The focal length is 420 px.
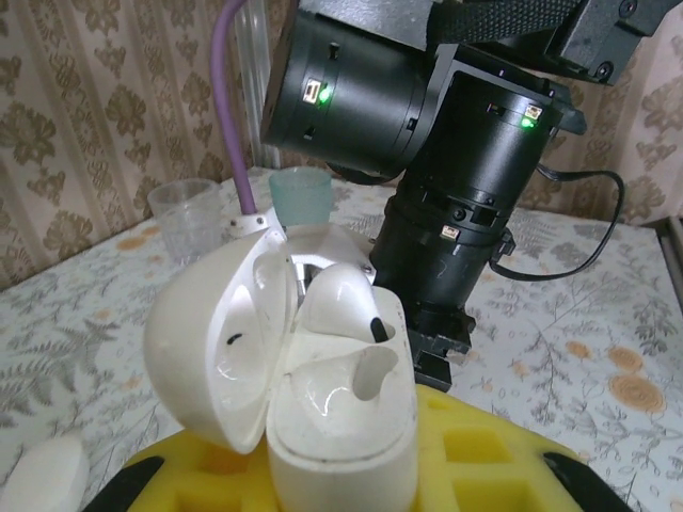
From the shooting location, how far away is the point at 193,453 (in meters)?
0.064

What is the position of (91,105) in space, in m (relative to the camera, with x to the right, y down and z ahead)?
(-0.341, -0.204, 0.553)

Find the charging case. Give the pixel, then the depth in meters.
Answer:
(342,427), 0.052 meters

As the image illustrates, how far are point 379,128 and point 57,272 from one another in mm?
531

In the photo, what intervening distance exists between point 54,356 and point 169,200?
0.222m

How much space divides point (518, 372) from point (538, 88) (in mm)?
263

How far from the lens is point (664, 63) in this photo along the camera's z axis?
0.542 metres

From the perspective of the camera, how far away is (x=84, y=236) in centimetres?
58.2

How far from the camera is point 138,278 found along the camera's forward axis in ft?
1.661

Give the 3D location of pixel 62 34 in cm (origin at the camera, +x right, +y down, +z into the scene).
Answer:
(-34.7, -27.3, 50.5)

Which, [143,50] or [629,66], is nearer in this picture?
[629,66]

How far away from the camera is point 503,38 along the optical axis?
0.516 ft

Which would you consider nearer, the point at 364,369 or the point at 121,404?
the point at 364,369

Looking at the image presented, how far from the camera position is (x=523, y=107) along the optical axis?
0.165 meters

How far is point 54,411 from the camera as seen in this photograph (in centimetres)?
33.6

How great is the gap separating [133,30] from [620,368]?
72.3cm

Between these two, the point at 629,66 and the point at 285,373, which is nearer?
the point at 285,373

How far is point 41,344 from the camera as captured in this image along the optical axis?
0.407 m

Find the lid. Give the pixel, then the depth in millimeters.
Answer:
(213, 341), 51 millimeters
